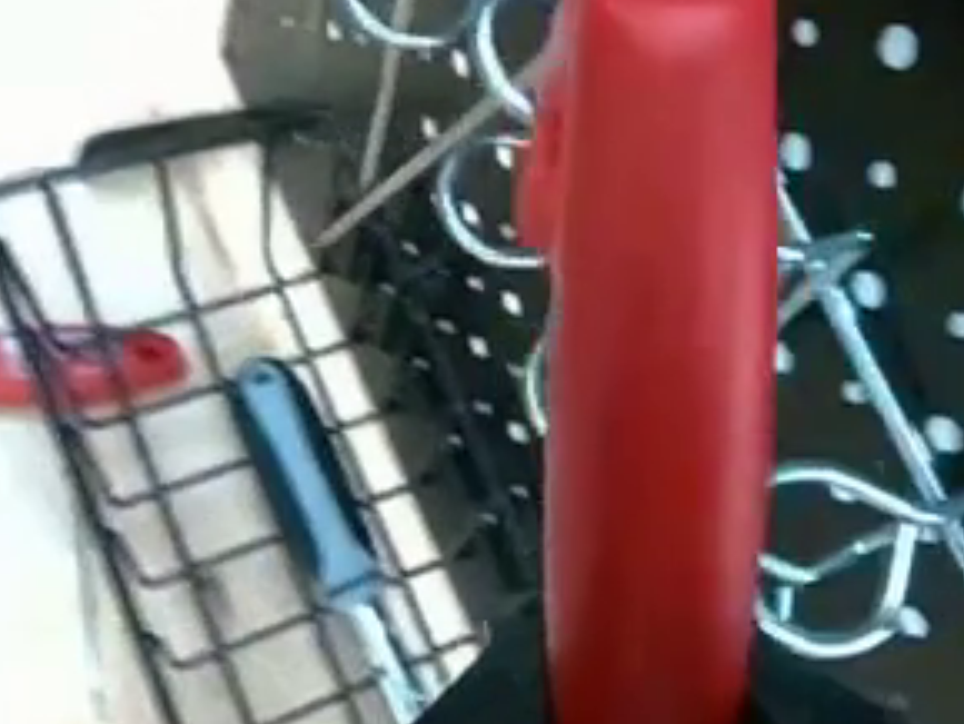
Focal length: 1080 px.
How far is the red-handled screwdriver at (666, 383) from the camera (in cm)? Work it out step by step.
Real span ≈ 1.6 cm
Opposite edges: (548, 383), (772, 383)
Span in the image = 772 - 548 = 224 px
Distance = focal length · real span / span in the image = 1080 · 1.6 / 224 = 7.7 cm
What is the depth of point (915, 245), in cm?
17.1
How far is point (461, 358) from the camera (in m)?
0.306
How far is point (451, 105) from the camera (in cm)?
26.4
